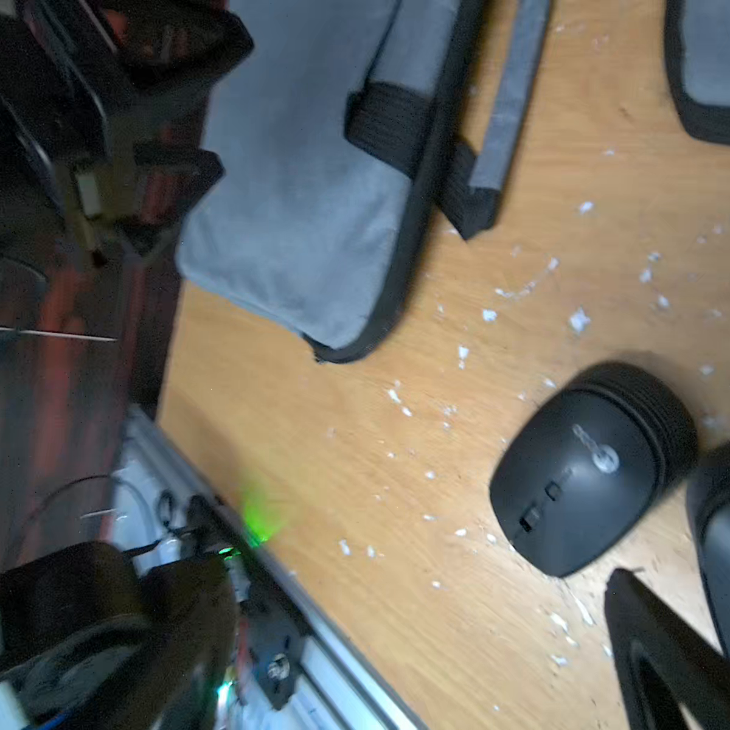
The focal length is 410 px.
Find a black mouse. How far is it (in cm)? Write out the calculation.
Position in the image: (601, 449)
Edge pixels: (510, 541), (667, 387)
Apparent size = √((667 − 510)² + (541 − 387)²) = 220 px
Real size ≈ 9.1 cm
Distance = focal length × real size / apparent size = 410 × 9.1 / 220 = 17.0 cm
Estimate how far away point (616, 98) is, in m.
0.194
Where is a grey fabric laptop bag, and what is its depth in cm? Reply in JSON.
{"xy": [334, 115], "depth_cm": 26.6}
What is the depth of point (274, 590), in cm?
32.9
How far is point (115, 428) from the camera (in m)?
0.578
